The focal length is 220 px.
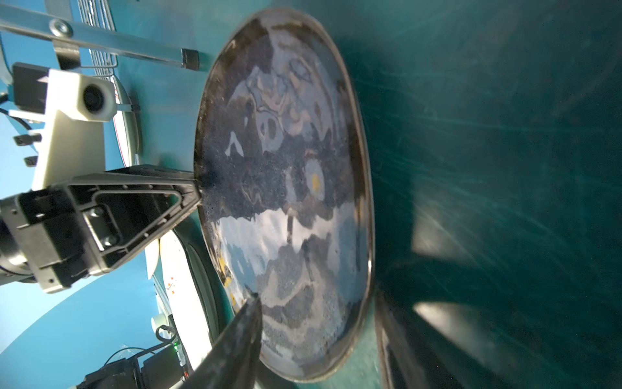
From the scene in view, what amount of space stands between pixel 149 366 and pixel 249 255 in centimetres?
43.9

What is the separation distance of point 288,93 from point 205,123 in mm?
95

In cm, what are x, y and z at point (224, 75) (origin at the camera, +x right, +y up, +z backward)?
(-5.2, 5.7, -12.9)

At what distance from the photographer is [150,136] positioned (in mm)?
386

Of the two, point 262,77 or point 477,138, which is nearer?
point 477,138

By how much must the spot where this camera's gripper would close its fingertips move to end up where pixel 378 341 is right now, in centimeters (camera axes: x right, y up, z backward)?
(2.8, -1.3, 0.5)

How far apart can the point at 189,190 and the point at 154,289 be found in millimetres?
707

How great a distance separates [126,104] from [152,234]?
0.374 metres

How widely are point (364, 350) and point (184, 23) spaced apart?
10.82 inches

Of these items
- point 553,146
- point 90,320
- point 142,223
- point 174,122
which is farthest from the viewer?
point 90,320

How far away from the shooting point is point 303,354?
0.113 m

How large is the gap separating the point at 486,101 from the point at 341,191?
0.164 ft

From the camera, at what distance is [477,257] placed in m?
0.069

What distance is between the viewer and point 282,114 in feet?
0.330

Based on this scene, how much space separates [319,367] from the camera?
4.10 inches

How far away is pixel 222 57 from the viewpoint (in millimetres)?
125

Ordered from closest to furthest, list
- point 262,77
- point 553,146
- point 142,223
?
1. point 553,146
2. point 262,77
3. point 142,223

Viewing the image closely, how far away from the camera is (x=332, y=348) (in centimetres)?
9.7

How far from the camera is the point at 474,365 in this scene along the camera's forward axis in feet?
0.242

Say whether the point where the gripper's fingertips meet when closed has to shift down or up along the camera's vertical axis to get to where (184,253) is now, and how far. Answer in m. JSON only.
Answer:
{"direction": "down", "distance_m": 0.030}

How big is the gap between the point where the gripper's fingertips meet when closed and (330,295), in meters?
0.010

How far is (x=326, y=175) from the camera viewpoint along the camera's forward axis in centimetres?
8.7

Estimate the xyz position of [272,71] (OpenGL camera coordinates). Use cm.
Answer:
(-1.8, 4.6, -9.9)

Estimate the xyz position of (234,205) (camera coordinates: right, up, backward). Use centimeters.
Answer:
(-5.5, -1.8, -15.4)

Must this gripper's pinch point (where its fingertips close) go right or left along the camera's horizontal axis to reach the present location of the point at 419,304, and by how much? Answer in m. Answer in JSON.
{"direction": "right", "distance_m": 0.042}

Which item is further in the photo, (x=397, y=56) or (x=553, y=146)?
(x=397, y=56)

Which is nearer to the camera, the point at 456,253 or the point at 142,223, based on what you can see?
the point at 456,253
